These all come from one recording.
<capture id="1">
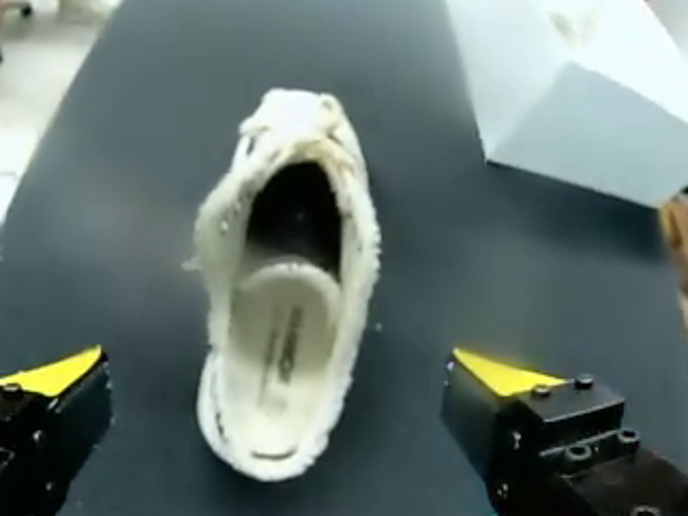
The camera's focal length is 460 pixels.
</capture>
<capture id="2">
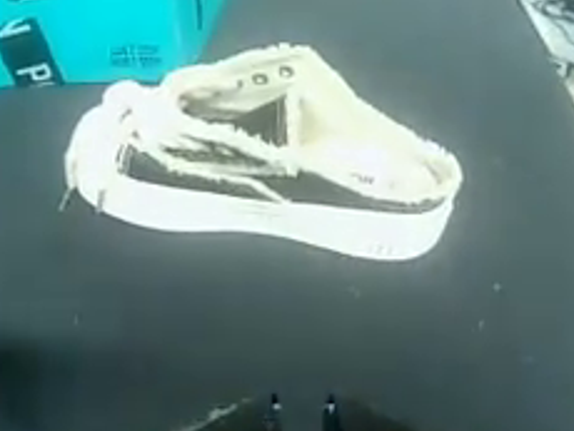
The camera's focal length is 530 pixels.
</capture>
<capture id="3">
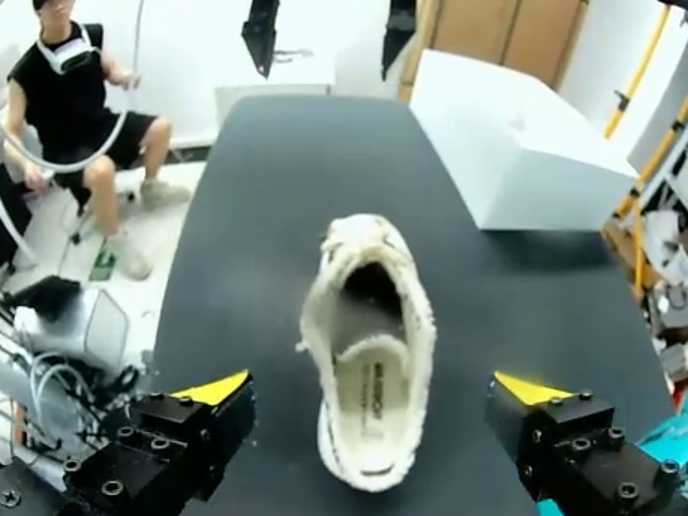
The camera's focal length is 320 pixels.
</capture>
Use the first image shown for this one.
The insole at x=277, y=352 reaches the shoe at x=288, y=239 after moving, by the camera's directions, 1 cm right, 7 cm up and 1 cm back.
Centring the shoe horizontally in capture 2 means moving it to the right.
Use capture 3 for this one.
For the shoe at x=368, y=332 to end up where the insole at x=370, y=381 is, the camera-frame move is 0 cm right, 5 cm down and 2 cm forward.
